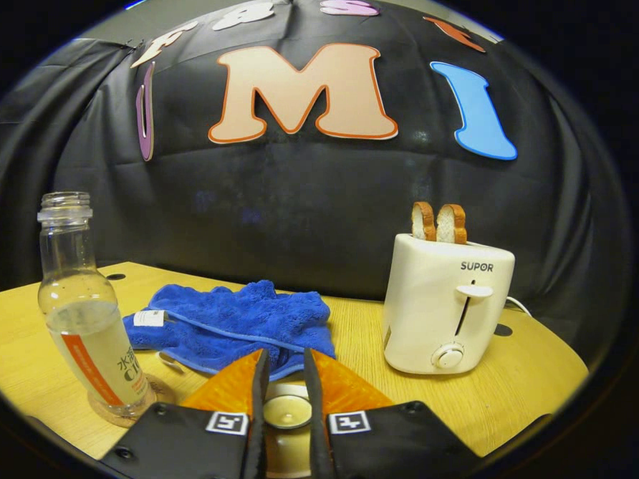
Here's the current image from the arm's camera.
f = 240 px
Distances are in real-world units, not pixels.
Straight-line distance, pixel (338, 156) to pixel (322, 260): 0.231 m.
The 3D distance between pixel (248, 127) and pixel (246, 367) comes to 0.456 m.
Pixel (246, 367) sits 0.103 m from the camera.
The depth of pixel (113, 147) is 0.458 m.
